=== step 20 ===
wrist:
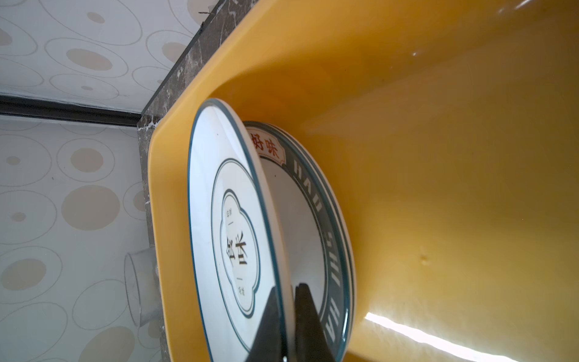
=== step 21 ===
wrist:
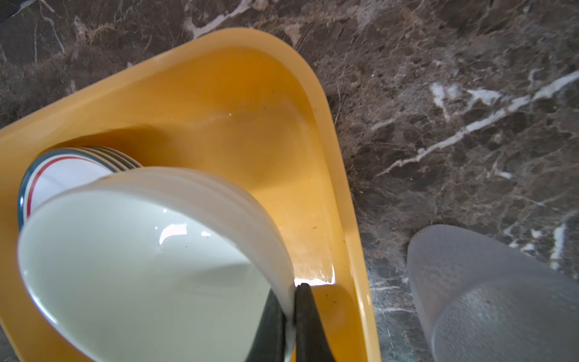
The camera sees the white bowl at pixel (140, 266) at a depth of 12 cm.
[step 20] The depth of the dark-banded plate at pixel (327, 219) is 12 cm.
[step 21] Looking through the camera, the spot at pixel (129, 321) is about 11 cm away.
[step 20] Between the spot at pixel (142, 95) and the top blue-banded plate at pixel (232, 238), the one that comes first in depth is the top blue-banded plate at pixel (232, 238).
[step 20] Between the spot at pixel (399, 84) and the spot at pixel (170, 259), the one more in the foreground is the spot at pixel (399, 84).
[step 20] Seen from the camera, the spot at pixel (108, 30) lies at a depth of 31 cm.
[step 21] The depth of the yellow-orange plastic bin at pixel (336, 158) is 10 cm.
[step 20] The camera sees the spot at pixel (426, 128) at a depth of 11 cm.
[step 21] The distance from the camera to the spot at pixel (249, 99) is 17 cm.
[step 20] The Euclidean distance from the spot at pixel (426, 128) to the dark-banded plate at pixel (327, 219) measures 7 cm.
